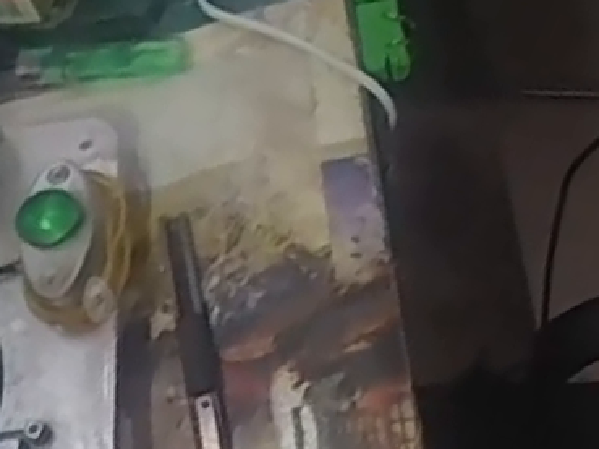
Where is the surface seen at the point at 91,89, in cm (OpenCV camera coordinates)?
(-9.3, -6.0, 45.0)

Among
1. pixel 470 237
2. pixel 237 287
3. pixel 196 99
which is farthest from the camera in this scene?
pixel 470 237

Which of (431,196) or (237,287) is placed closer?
(237,287)

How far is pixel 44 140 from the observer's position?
1.398ft

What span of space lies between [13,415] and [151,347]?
56 millimetres

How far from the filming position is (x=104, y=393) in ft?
1.19

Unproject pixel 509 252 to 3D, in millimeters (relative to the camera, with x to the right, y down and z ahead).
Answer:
(265, 35, 1221)

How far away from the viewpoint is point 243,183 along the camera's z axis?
0.41 m

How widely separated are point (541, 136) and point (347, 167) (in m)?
0.90

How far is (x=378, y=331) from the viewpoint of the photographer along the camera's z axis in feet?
1.22

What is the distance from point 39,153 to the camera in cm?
42.3

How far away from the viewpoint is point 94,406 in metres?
0.36

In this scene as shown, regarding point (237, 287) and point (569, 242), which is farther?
point (569, 242)

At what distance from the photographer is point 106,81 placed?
449 millimetres

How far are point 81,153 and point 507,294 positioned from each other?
86.7cm

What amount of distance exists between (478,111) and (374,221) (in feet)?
2.95

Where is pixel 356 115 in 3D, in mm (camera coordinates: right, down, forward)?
(24, -46, 414)

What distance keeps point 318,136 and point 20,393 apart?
153mm

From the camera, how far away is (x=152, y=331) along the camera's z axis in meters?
0.40

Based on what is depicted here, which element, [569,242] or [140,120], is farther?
[569,242]

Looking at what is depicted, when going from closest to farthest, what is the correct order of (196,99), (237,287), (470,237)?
(237,287) → (196,99) → (470,237)

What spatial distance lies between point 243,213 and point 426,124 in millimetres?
876

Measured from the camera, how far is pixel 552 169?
4.060 ft
